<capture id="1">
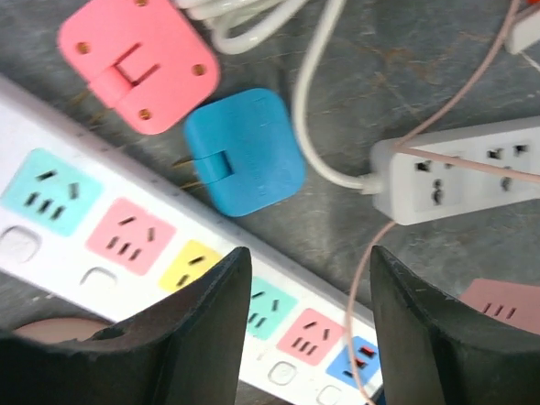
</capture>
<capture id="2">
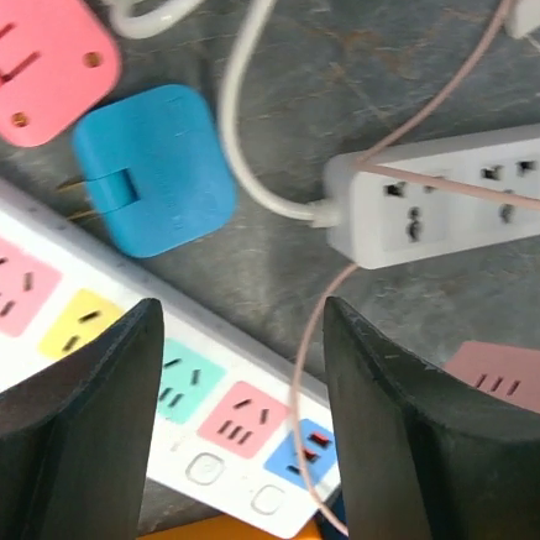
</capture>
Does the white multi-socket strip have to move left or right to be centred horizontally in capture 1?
left

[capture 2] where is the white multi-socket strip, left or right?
right

